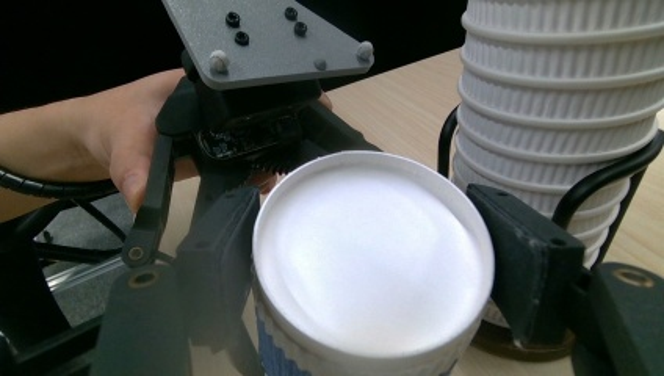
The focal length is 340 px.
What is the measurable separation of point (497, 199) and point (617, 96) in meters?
0.072

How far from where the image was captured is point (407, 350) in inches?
2.43

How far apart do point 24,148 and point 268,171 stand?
0.163 m

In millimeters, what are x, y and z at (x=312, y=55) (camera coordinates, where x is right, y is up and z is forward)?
(-6, 43, 112)

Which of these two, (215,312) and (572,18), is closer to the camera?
(215,312)

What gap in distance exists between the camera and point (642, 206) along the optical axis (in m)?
0.274

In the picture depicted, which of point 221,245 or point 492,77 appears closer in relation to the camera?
point 221,245

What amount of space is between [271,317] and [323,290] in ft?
0.038

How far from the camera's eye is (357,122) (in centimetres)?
46.3

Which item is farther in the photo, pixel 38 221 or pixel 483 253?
pixel 38 221

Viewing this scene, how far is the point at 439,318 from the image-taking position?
6.6 cm

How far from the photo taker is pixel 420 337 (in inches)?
2.50

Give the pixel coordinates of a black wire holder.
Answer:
[603,184]

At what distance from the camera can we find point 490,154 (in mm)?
150

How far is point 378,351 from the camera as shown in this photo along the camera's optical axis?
0.200 feet

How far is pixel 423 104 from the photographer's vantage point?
1.545ft

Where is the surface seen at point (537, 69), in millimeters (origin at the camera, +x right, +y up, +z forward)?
(73, 42, 119)

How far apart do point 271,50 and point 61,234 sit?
1.762m
